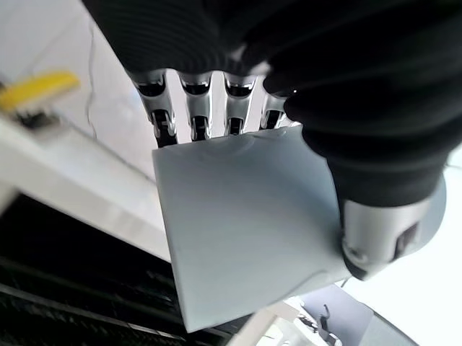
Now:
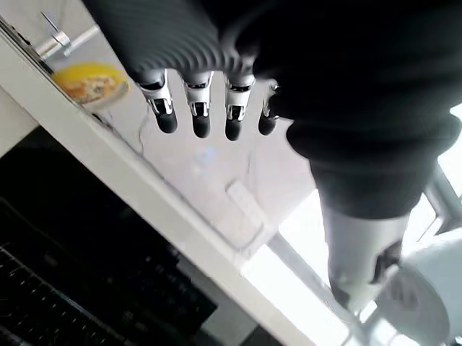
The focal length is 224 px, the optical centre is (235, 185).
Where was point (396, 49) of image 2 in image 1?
on the gripper
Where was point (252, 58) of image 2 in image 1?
on the gripper
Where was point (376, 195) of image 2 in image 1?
on the gripper
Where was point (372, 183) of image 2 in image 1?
on the gripper
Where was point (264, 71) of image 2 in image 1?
on the gripper
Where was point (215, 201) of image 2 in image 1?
hidden
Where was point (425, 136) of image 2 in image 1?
on the gripper
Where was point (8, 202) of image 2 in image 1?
out of view
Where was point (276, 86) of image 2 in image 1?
on the gripper
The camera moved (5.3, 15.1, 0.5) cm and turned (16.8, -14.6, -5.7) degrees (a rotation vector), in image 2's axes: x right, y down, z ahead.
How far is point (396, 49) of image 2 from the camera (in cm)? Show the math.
Match in image 1: it moves with the camera, so can't triangulate
Depth by eye ~ 4.2 cm
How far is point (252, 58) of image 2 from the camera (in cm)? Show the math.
Match in image 1: it moves with the camera, so can't triangulate
Depth by eye ~ 6.2 cm
